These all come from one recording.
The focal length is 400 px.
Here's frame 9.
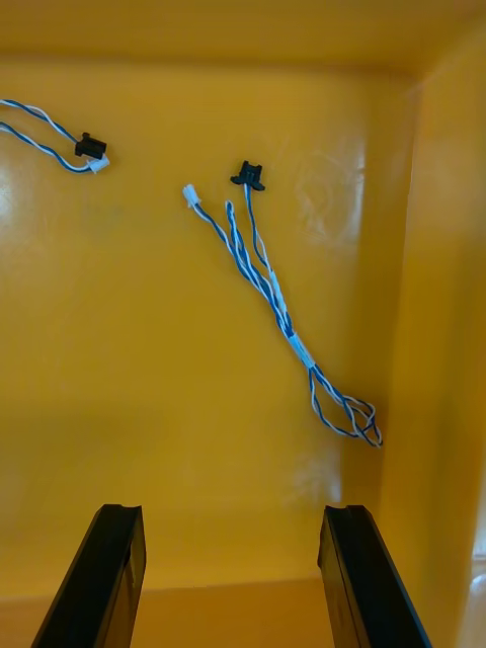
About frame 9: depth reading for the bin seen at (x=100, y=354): 19.1 cm
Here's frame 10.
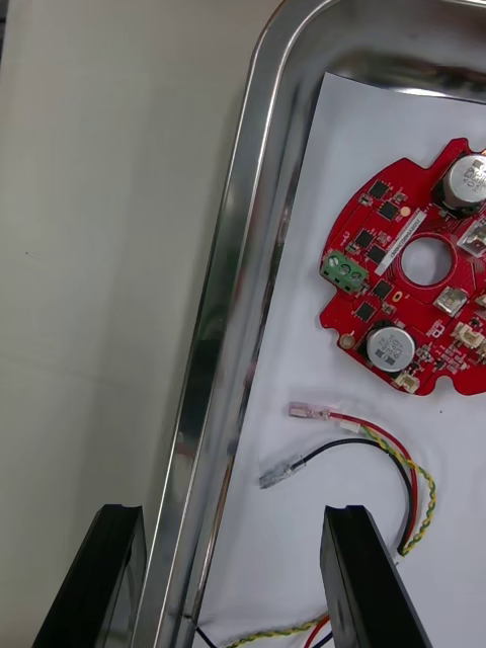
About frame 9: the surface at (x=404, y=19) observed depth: 14.5 cm
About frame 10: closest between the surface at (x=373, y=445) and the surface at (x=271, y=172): the surface at (x=271, y=172)
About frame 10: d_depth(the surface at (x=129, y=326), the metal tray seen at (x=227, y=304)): 3.9 cm
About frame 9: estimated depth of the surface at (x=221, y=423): 20.5 cm
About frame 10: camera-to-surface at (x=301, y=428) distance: 17.0 cm
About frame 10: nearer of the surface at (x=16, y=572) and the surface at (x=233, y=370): the surface at (x=233, y=370)
